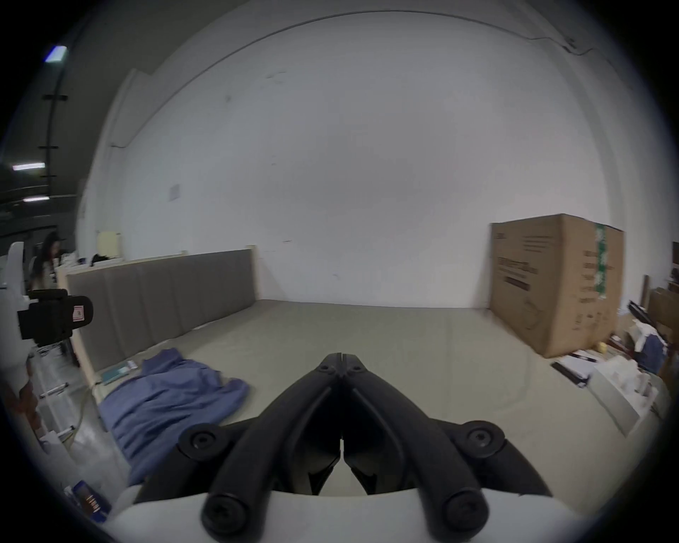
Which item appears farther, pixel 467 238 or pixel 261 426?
pixel 467 238

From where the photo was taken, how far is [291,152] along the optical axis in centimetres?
115.4

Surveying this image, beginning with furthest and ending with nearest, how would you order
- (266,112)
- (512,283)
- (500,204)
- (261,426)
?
(266,112), (500,204), (512,283), (261,426)

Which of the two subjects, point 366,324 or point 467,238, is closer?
point 366,324

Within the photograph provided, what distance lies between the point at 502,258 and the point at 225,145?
2.090 m

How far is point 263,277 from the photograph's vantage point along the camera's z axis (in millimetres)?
1346

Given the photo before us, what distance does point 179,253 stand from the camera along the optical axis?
1.577 metres

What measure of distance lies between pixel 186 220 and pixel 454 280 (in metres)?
2.201

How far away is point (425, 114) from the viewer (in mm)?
904

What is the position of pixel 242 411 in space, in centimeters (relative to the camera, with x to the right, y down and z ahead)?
(-22.5, 32.4, 35.8)

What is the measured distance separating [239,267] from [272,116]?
3.685 feet

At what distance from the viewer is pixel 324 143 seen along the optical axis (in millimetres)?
1093

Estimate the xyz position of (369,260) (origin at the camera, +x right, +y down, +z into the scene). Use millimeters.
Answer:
(170, -65, 1143)

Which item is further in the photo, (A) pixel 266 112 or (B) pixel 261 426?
(A) pixel 266 112

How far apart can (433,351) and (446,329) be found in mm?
208

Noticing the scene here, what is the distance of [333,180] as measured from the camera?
112.1 centimetres

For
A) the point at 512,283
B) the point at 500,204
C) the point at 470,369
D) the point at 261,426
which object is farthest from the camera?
the point at 500,204

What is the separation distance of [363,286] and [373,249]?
22.2 cm

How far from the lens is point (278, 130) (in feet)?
3.777

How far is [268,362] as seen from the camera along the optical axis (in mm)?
581

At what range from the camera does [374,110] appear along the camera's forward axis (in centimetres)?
97.8

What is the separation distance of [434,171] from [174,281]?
1432mm

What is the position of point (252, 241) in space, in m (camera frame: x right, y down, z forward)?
(-0.610, -0.212, 1.327)
